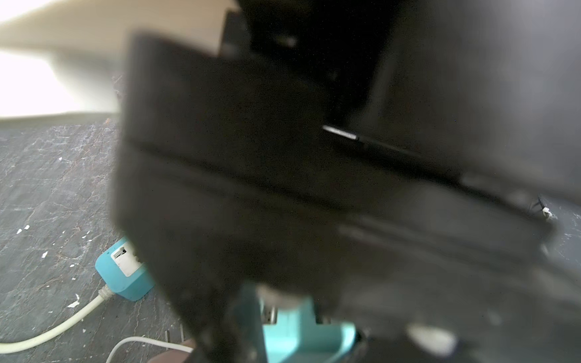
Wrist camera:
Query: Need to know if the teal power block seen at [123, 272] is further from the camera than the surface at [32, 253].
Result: Nope
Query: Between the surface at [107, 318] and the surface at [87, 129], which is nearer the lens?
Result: The surface at [107, 318]
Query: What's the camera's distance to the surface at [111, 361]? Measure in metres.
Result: 0.21 metres
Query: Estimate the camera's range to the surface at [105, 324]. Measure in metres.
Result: 0.23 metres
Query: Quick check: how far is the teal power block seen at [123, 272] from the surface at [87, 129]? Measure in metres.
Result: 0.29 metres
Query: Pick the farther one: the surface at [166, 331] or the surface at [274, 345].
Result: The surface at [166, 331]
